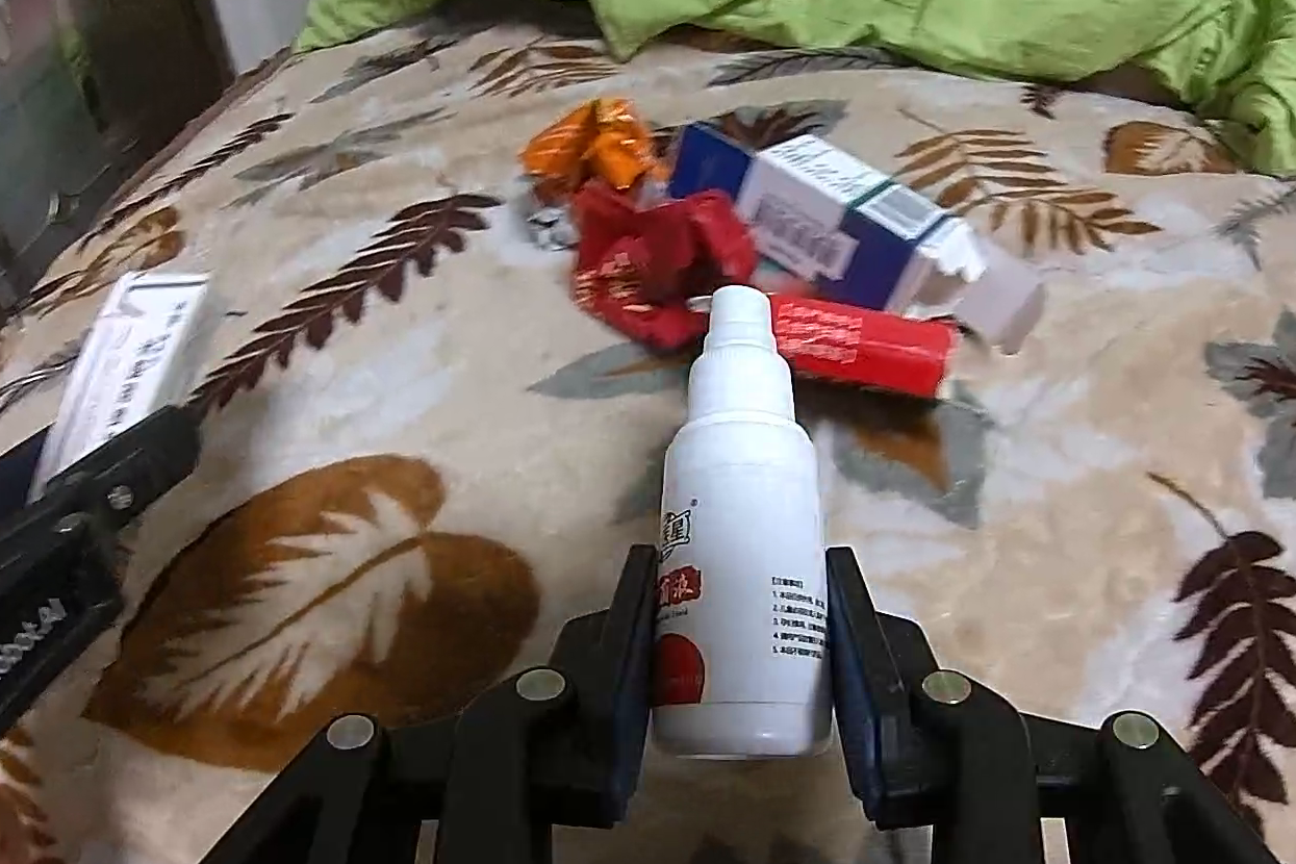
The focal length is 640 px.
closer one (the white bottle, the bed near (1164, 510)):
the white bottle
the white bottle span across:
2.8 cm
